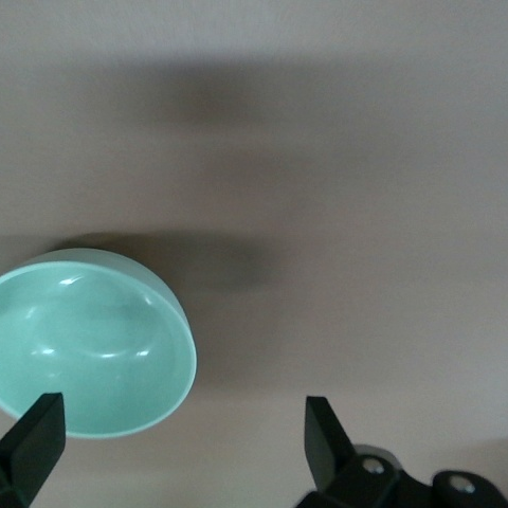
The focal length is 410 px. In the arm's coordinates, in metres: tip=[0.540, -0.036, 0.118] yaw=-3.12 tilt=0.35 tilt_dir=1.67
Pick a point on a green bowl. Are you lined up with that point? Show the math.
Green bowl: pixel (82, 323)
Where the gripper would land: (191, 261)
Offset right in the picture ≈ -0.079 m
Offset up in the picture ≈ -0.044 m
Picture right, in the arm's axes = (cos(yaw), sin(yaw)) = (cos(-3.12), sin(-3.12)) = (-1.000, -0.022)
Picture up, in the arm's axes = (-sin(yaw), cos(yaw)) = (0.022, -1.000)
Move = offset right · picture right + offset up · picture up = -0.079 · (-1.000, -0.022) + (-0.044) · (0.022, -1.000) = (0.078, 0.046) m
New position = tip + move = (0.540, -0.036) + (0.078, 0.046) = (0.618, 0.010) m
Length of the move = √(0.078² + 0.046²) = 0.091 m
Lined up (within 0.02 m)? 0.091 ≥ 0.02, so no
